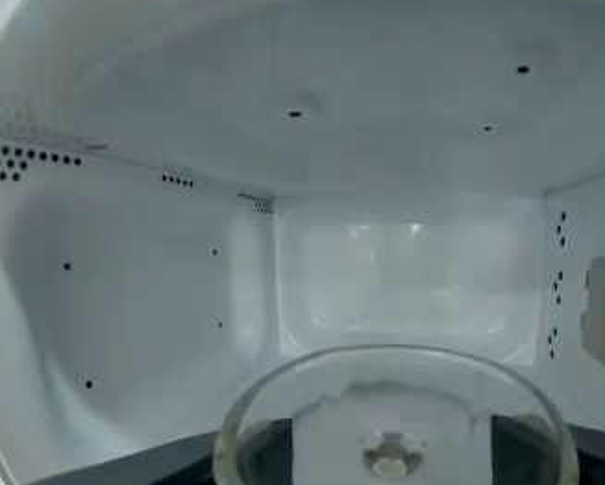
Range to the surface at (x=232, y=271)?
Somewhere near 0.28 metres.
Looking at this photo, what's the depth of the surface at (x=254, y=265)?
Depth: 0.30 metres.
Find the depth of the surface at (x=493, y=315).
Approximately 0.24 metres.
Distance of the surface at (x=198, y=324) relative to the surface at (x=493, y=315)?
Straight line: 0.28 metres.
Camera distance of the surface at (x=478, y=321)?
About 0.24 metres.
